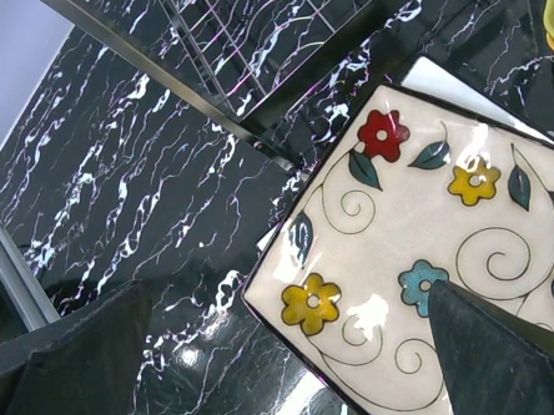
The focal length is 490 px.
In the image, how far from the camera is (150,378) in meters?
0.503

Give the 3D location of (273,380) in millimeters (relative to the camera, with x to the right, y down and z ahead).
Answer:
(-3, 153, 424)

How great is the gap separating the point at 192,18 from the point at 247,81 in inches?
5.90

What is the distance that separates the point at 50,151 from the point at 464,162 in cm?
60.7

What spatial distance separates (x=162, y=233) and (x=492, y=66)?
37.0 cm

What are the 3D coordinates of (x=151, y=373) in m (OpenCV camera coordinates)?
(-0.130, 0.172, 0.504)

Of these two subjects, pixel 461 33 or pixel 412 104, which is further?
pixel 461 33

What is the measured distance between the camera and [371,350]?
0.332 m

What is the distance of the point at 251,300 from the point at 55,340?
0.976 ft

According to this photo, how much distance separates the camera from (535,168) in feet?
1.002

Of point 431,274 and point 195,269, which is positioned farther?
point 195,269

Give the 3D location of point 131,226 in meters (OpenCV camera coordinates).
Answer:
(-0.171, 0.022, 0.583)

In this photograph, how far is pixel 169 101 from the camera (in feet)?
1.993

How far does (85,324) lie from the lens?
105mm

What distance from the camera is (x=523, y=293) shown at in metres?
0.292

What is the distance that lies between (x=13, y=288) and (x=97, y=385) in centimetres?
64.9

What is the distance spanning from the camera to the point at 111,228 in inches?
23.68

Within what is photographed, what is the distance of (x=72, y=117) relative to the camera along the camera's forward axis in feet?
2.353

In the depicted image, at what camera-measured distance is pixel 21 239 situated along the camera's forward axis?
0.706 m

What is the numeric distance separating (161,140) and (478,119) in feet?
1.256

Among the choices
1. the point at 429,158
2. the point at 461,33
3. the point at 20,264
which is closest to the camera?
the point at 429,158

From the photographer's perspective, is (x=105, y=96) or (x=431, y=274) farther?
(x=105, y=96)

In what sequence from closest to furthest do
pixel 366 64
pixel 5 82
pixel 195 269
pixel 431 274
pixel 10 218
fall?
pixel 431 274 < pixel 366 64 < pixel 195 269 < pixel 10 218 < pixel 5 82
